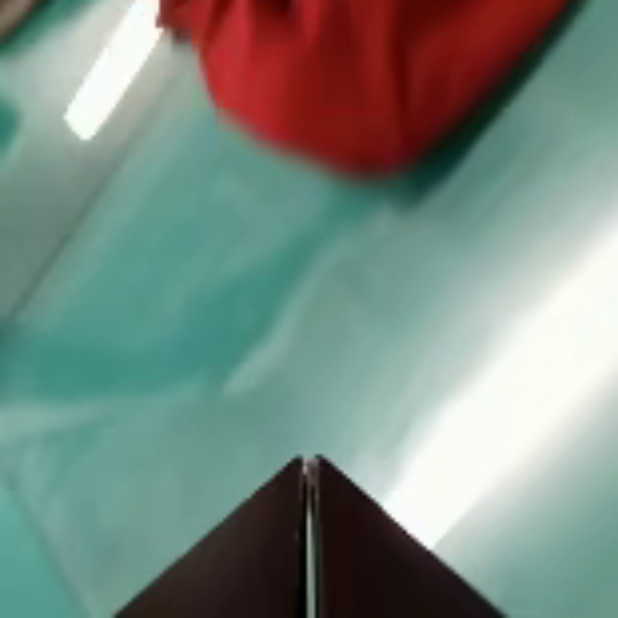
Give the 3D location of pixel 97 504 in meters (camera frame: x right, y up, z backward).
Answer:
(-0.131, -0.122, -0.558)

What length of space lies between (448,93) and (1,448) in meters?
0.376

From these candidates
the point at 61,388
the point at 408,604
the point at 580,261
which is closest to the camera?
the point at 408,604

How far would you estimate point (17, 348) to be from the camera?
2.023 feet

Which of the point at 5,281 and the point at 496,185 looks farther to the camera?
the point at 5,281

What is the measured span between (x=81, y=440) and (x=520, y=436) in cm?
28.4

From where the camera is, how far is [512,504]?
0.425 metres

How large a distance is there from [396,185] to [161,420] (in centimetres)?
19.6

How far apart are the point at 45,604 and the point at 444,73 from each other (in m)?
0.399

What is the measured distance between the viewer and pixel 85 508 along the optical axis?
0.563 metres

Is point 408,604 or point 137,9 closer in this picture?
point 408,604

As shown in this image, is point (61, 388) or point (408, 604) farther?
point (61, 388)

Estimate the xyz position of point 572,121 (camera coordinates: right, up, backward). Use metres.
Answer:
(0.122, 0.087, -0.436)

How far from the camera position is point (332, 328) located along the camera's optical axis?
0.488m

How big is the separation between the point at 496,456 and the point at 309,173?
0.610 feet

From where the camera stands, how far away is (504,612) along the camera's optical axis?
0.420 m

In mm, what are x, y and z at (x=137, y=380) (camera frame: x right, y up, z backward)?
(-105, -44, -555)

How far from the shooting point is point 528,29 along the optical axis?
1.468ft

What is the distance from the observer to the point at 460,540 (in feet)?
1.427

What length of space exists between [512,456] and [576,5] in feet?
0.701

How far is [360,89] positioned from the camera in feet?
1.468

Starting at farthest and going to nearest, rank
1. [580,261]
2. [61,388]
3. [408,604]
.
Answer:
1. [61,388]
2. [580,261]
3. [408,604]

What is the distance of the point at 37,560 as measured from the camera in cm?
57.7
